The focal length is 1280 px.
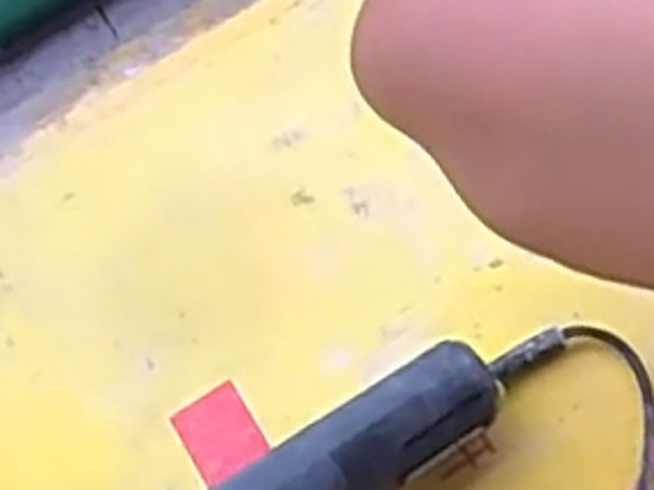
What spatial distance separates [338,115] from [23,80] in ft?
0.729

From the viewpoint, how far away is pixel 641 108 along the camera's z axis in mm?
476

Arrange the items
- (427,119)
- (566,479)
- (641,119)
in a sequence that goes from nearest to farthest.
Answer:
(641,119), (427,119), (566,479)

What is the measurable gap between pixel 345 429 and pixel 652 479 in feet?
0.594

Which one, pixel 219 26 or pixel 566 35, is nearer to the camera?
pixel 566 35

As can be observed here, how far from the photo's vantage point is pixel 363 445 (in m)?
0.695

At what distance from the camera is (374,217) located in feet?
2.715

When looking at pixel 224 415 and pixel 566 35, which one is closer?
pixel 566 35

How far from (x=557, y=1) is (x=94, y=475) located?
0.439 meters

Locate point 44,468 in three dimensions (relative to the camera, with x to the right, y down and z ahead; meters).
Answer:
(-0.168, 0.132, 0.790)

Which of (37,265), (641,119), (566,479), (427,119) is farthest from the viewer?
(37,265)

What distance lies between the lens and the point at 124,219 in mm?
844

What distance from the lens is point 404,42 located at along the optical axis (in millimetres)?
535

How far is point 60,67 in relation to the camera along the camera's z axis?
891 millimetres

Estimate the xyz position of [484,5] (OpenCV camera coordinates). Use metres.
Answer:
(0.063, -0.096, 0.508)

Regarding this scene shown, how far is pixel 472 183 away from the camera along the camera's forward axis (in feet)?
1.732

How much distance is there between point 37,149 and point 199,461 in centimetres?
24.0

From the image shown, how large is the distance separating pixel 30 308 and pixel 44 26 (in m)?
0.205

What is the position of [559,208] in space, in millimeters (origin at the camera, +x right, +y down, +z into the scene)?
(94, -15, 513)

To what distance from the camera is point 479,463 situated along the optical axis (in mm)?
752

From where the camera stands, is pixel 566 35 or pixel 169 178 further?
pixel 169 178

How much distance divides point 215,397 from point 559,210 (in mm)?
341

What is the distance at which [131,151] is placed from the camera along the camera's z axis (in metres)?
0.860
